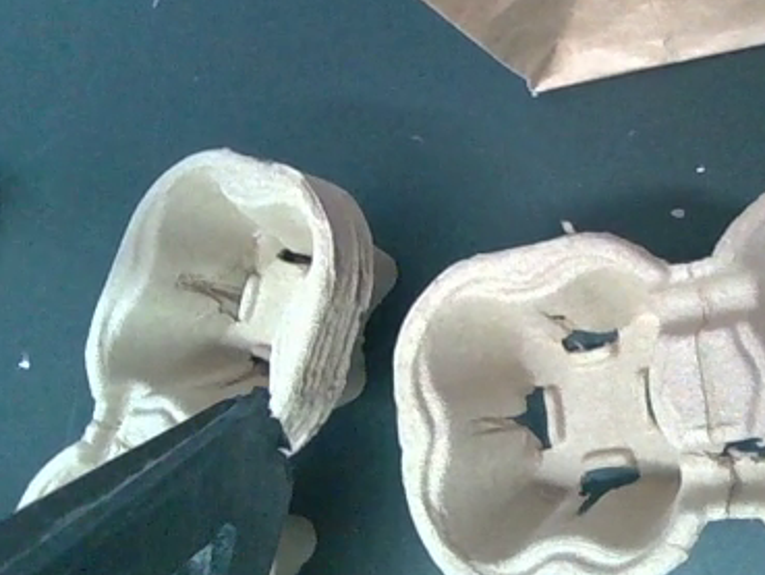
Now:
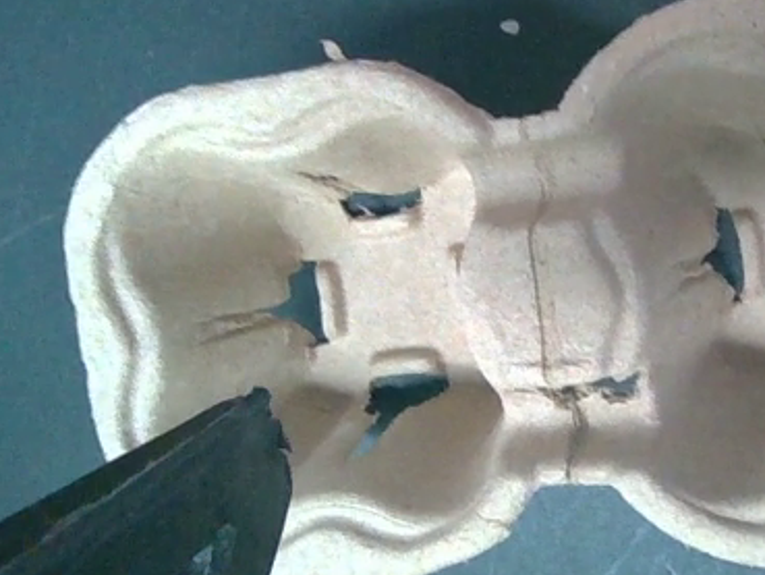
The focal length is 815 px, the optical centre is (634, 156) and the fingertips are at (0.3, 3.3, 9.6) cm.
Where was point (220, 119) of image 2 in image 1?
[496, 274]
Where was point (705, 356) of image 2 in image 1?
out of view
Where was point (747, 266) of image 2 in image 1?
out of view
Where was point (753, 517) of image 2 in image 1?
out of view
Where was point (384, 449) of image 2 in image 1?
[595, 513]
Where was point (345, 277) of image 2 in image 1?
[564, 397]
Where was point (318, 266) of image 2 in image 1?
[545, 389]
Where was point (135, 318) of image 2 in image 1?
[435, 412]
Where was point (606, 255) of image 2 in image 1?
[747, 350]
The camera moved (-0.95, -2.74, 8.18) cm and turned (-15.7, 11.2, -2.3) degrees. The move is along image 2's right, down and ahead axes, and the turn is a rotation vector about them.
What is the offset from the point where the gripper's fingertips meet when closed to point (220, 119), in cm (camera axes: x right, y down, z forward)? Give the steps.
In image 1: (496, 274)
Lens distortion: small
Without the rotation = (496, 274) rotated by (15.7, -11.2, 2.3) degrees = (323, 40)
Disparity in x = 323 − 220 = 103 px
Pixels from centre = 323 − 634 = -311 px
Depth = (focal length × move right − pixels from centre × move ahead) / disparity = (815 × (-0.95) − (-311) × 8.18) / 103 = (-774.25 − (-2543.98)) / 103 = 1769.73 / 103 = 17.2 cm
Right of the camera = (x − centre x) × depth / focal length = (220 − 634) × 17.2 / 815 = -8.7 cm
Down from the camera = (y − centre y) × depth / focal length = (119 − 156) × 17.2 / 815 = -0.8 cm
Offset = (right, down, depth) − fingertips = (-8.7, -0.8, 17.2) − (0.3, 3.3, 9.6) = (-9.0, -4.1, 7.6) cm
Between the fingers? no
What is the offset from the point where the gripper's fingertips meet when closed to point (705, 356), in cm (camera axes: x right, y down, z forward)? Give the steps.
In image 1: out of view, so can't triangulate
Depth ≈ 17.7 cm
Right of the camera = (x − centre x) × depth / focal length = (705 − 634) × 17.7 / 815 = 1.5 cm
Down from the camera = (y − centre y) × depth / focal length = (356 − 156) × 17.7 / 815 = 4.3 cm
Offset = (right, down, depth) − fingertips = (1.5, 4.3, 17.7) − (0.3, 3.3, 9.6) = (1.2, 1.0, 8.1) cm
Between the fingers? no
